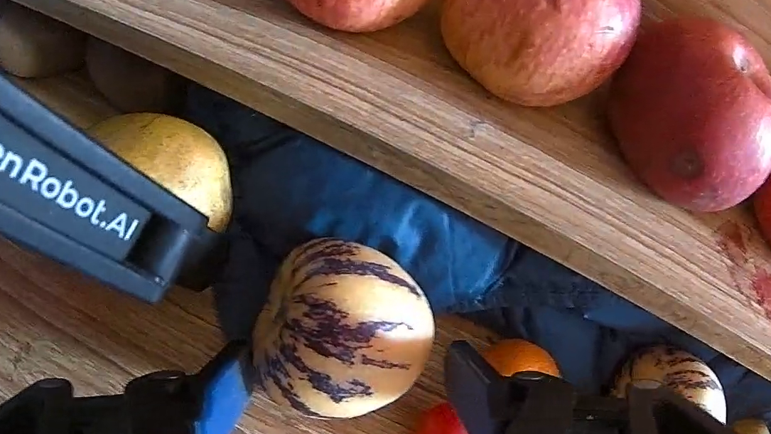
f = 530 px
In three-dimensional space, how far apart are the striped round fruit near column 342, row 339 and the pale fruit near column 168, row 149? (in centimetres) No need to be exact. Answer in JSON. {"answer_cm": 7}
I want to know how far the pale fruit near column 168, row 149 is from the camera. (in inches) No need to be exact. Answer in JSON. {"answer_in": 6}
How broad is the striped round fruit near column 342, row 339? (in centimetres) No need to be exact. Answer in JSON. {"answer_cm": 5}
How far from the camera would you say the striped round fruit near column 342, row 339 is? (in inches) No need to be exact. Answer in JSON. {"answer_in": 5}
